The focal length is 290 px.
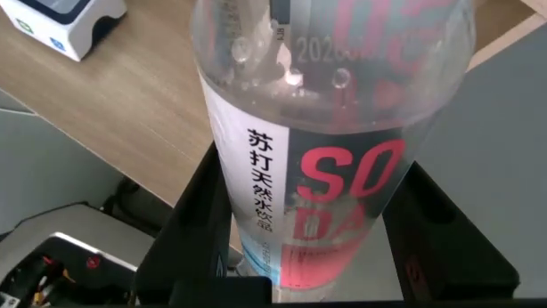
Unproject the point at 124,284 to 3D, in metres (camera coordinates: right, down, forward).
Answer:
(-0.395, 0.346, 0.768)

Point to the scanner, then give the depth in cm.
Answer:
(58, 19), 35.5 cm

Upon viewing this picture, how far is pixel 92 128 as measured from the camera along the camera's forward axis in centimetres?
38.6

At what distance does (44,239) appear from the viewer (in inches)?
29.88

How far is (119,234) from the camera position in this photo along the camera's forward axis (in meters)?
0.826

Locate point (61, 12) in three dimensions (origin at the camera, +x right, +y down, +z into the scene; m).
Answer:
(-0.264, -0.176, 0.359)

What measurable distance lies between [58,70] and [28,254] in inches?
23.89

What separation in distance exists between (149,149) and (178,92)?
3.74 inches

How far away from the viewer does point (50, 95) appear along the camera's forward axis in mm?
383

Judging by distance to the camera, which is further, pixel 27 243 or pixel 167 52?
pixel 27 243

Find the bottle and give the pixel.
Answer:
(330, 145)

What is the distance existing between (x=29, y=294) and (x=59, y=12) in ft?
2.329

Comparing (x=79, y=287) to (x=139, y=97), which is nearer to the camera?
(x=139, y=97)

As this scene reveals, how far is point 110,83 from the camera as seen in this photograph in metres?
0.408

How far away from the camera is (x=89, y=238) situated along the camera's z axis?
2.611ft

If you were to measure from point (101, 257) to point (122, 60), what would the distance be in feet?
1.948

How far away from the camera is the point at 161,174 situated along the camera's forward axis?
0.395 metres

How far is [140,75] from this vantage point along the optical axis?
1.383 feet
